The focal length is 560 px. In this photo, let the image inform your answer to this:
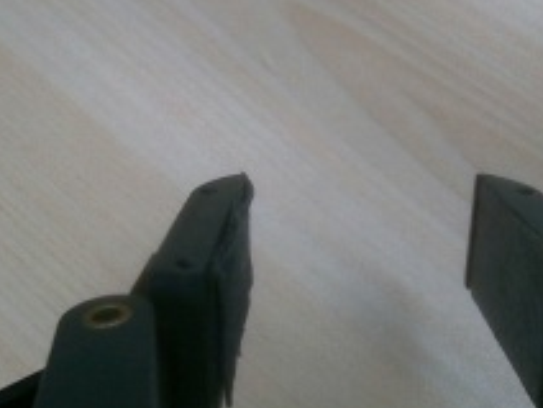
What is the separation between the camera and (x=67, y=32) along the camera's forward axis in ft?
0.551

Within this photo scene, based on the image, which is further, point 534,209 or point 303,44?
point 303,44

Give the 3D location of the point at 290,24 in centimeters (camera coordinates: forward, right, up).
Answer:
(16.7, 0.6, 5.5)

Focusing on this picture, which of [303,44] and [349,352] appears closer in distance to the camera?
[349,352]

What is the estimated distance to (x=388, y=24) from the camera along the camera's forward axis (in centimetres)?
16.7

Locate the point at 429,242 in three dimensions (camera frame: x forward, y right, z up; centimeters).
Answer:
(14.5, 4.2, -1.0)

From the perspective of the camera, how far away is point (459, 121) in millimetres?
156

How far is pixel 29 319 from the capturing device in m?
0.141

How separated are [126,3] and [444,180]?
0.357ft

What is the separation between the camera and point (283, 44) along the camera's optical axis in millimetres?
165

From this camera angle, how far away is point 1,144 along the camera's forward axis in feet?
0.513

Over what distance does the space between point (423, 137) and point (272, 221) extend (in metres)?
0.049

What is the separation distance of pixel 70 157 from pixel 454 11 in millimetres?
122

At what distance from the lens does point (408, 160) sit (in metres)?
0.152

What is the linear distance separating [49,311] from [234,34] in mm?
92

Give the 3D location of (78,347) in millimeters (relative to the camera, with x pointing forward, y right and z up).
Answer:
(65, -21, -16)

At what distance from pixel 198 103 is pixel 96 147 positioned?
30 mm

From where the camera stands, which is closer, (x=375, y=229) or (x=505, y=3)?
(x=375, y=229)

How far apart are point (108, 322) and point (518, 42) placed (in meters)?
0.149

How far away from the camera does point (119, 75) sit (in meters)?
0.163

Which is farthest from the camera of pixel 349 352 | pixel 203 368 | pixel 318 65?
pixel 318 65

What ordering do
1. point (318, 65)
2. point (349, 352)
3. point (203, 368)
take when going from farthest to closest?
point (318, 65)
point (349, 352)
point (203, 368)

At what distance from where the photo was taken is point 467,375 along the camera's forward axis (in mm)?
134
